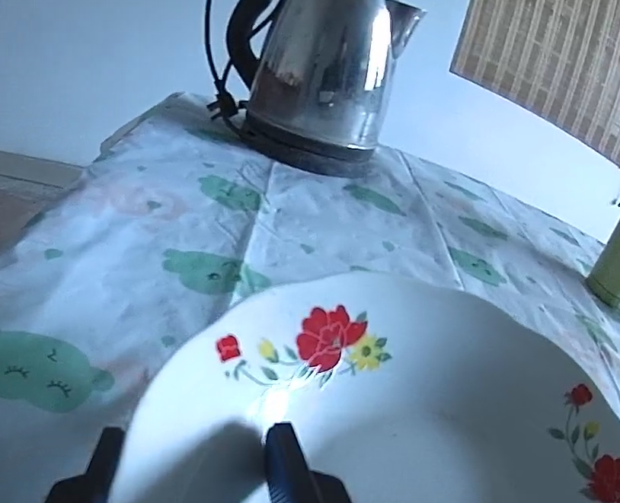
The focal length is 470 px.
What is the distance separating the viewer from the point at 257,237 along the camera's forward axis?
32.6 cm

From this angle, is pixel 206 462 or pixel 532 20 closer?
pixel 206 462

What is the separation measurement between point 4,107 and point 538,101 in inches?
88.39

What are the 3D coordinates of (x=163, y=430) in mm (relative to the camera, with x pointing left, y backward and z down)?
(32, -94, 40)

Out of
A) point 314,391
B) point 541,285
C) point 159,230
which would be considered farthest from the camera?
point 541,285

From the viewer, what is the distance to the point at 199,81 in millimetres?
1653

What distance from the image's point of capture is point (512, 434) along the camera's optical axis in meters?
0.148

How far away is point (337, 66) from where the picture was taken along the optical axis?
463mm

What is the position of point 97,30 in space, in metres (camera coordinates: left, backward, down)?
(0.761, -1.537, -0.897)

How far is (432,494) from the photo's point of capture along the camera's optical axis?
0.417 feet

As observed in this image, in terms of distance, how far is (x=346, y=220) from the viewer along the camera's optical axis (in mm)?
404

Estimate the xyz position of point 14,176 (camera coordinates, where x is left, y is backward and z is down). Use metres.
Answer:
(1.320, -1.807, -0.394)

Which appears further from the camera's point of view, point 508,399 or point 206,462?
point 508,399

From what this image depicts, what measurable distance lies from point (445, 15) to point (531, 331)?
5.628 feet

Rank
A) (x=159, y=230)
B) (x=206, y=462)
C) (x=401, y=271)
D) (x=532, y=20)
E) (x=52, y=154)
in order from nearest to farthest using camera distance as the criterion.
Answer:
(x=206, y=462)
(x=159, y=230)
(x=401, y=271)
(x=532, y=20)
(x=52, y=154)

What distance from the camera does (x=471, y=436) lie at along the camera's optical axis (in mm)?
146

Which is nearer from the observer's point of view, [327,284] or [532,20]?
[327,284]

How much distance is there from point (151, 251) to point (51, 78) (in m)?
1.790

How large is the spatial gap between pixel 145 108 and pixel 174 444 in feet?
5.972

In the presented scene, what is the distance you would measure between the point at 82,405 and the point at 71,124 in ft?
6.197

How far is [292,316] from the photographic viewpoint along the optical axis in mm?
137

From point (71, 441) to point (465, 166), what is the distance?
187.6 centimetres

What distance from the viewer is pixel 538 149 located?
177.5 cm
